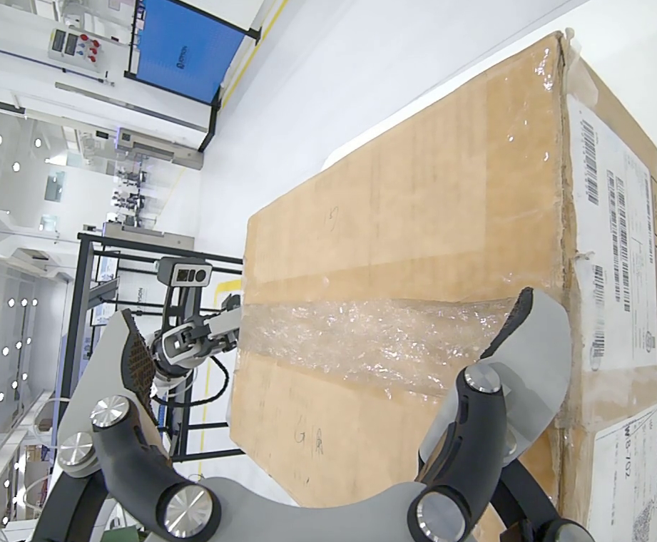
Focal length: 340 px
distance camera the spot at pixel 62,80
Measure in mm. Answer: Around 3335 millimeters
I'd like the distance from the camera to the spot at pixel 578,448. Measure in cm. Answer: Around 9.8 centimeters
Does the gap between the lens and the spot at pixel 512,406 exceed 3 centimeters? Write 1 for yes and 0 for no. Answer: 1
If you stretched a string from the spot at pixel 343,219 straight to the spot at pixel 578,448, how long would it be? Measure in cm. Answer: Around 16.2 centimeters
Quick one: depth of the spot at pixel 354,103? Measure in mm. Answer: Around 1726 millimeters
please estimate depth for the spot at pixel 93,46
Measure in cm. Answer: Around 342.2 centimeters
